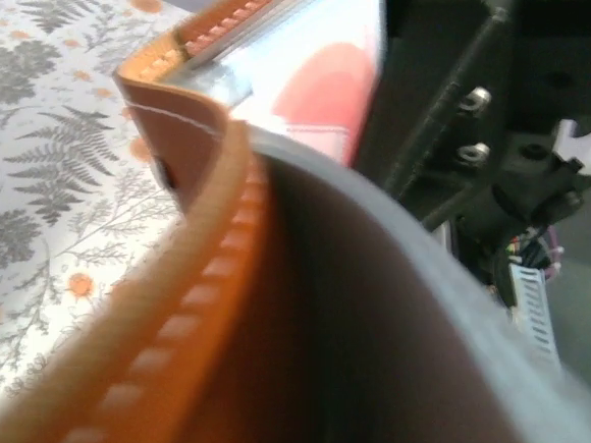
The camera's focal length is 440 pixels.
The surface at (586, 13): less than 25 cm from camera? yes
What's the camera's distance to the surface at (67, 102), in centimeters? 45.5
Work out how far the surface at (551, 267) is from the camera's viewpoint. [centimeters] 56.8
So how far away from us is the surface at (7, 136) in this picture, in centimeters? 40.2
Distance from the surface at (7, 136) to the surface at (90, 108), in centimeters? 9.2
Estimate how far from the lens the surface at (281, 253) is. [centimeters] 6.9
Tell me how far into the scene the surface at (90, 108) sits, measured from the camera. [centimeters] 46.2
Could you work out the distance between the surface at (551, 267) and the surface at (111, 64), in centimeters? 59.0
